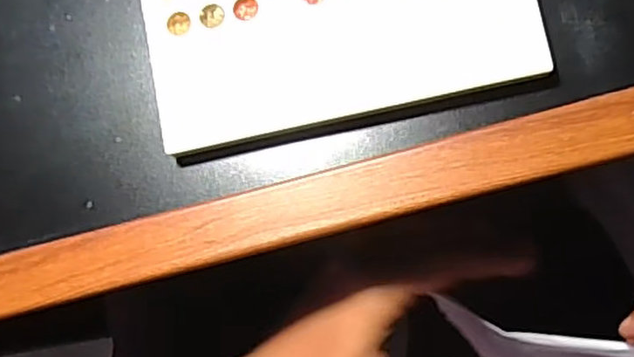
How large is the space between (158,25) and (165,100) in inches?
1.20

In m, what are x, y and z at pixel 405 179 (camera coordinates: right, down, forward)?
(0.034, 0.001, 0.252)

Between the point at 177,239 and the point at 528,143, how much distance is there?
141 millimetres

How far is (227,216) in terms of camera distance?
260 millimetres

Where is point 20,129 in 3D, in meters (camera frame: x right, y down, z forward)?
(-0.122, -0.020, 0.285)

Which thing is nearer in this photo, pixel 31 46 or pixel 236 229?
pixel 236 229

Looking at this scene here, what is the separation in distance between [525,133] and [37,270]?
199mm

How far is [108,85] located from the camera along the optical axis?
279mm

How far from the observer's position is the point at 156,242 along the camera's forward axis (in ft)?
0.87

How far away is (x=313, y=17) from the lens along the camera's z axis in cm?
26.2

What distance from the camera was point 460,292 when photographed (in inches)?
23.08

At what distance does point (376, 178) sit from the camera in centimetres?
25.4

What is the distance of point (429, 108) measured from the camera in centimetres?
26.2

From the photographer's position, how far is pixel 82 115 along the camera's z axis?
0.28 meters

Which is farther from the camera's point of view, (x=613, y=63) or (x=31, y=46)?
(x=31, y=46)

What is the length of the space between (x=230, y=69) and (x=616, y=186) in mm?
850

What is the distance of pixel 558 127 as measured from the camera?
24.5 cm

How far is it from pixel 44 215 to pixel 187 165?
0.208 feet

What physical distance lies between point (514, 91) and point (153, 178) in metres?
0.15

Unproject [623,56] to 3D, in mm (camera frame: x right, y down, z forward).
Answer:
(119, -47, 249)
